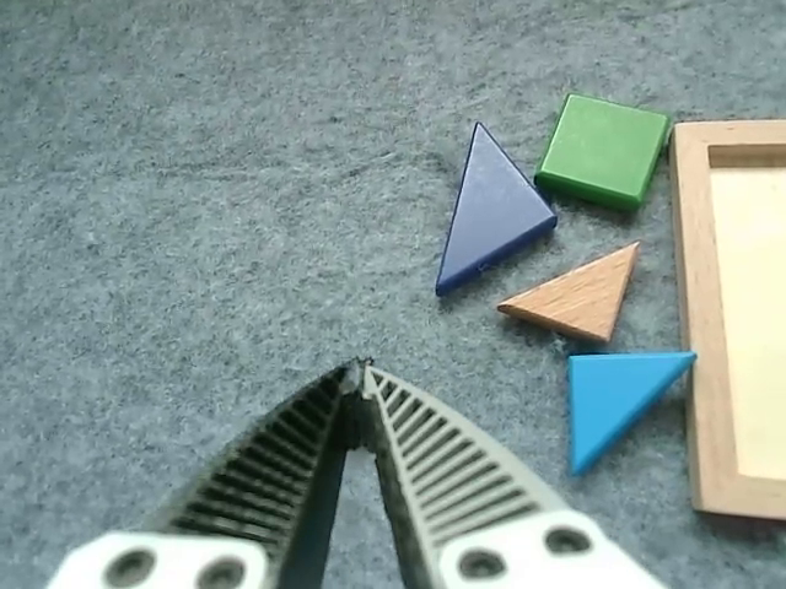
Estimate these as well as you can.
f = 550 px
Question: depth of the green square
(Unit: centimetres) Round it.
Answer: 18

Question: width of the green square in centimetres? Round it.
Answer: 3

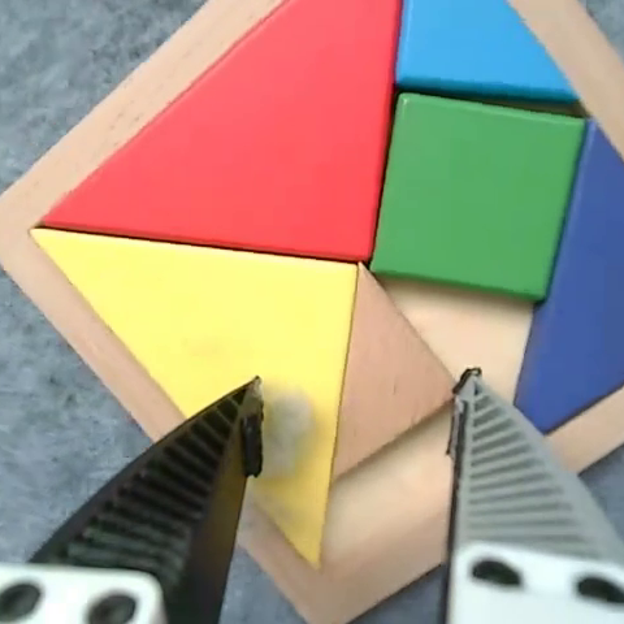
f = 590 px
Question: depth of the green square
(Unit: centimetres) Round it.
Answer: 12

